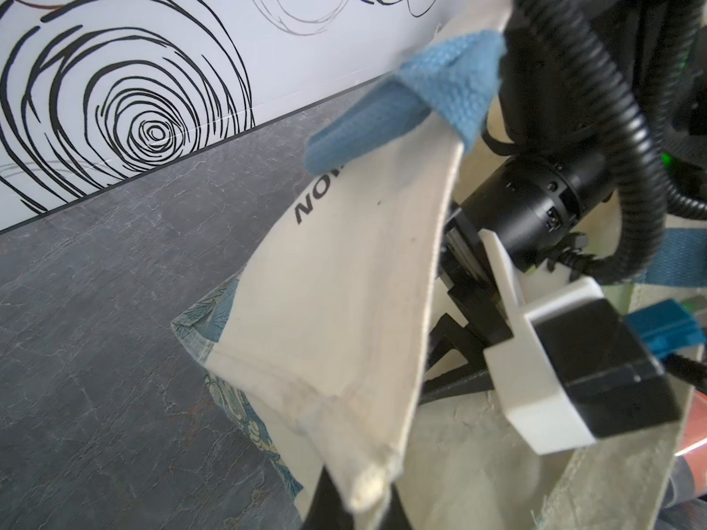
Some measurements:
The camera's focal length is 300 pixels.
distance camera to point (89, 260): 32 centimeters
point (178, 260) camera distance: 33 centimeters
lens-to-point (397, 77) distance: 8 centimeters
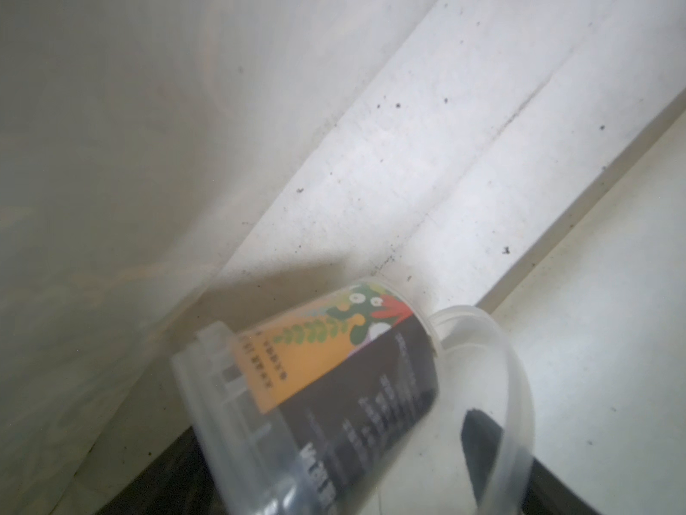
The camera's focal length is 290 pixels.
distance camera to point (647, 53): 10 centimeters
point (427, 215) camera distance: 11 centimeters
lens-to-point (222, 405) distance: 6 centimeters
